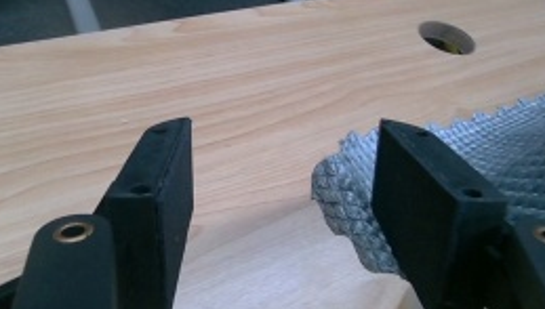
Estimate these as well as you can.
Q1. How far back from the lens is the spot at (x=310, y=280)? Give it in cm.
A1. Roughly 22.0 centimetres.

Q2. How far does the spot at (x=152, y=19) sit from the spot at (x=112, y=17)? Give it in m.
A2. Best guess: 0.123 metres.

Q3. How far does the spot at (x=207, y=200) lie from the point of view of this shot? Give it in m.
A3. Roughly 0.237 metres.

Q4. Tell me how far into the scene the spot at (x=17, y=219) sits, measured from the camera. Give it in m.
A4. About 0.207 metres from the camera.

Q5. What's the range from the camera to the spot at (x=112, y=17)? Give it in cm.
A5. The depth is 137.5 centimetres.

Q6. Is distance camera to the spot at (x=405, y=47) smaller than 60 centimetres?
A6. yes

